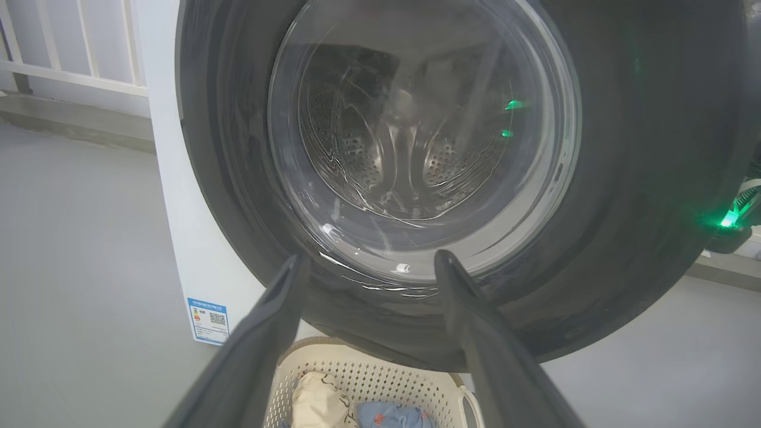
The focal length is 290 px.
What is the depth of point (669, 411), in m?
0.642
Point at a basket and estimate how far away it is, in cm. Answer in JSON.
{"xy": [373, 379], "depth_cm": 50.0}
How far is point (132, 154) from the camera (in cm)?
118.7
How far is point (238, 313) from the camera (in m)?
0.488
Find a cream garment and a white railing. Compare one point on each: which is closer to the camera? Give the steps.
Cream garment: pixel (323, 408), depth ≈ 41.3 cm
White railing: pixel (104, 82), depth ≈ 113.9 cm
Comparison: 41.3 < 113.9
Closer to the camera: cream garment
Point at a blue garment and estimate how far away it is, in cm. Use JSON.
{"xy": [379, 414], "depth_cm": 47.9}
